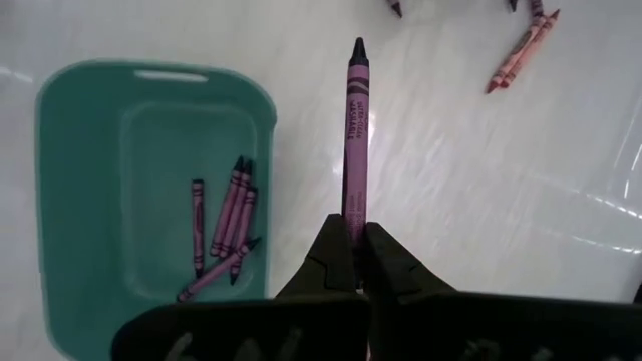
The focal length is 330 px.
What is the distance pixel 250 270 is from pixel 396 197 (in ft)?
0.546

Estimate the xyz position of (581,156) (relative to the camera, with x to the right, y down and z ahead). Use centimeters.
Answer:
(31.4, -3.0, 38.8)

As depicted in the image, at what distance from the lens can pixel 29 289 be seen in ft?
0.932

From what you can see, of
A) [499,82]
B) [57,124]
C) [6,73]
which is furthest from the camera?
[499,82]

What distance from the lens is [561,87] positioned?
37.2 centimetres

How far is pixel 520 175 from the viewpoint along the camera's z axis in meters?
0.372

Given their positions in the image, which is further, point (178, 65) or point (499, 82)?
point (499, 82)

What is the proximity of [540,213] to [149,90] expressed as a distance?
429 millimetres

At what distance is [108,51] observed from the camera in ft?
0.882

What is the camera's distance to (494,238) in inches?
14.61

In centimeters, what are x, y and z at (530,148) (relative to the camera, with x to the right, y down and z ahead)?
(24.0, -3.8, 37.1)

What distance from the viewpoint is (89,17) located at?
26.4 centimetres

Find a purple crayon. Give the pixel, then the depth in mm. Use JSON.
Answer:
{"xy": [353, 119], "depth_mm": 110}

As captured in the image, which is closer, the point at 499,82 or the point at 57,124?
the point at 57,124

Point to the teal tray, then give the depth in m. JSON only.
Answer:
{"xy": [60, 201], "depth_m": 0.218}

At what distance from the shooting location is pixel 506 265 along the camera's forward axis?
378 mm

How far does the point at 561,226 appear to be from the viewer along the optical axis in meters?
0.389

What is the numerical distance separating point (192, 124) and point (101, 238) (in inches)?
4.70

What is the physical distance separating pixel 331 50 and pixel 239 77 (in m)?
0.126
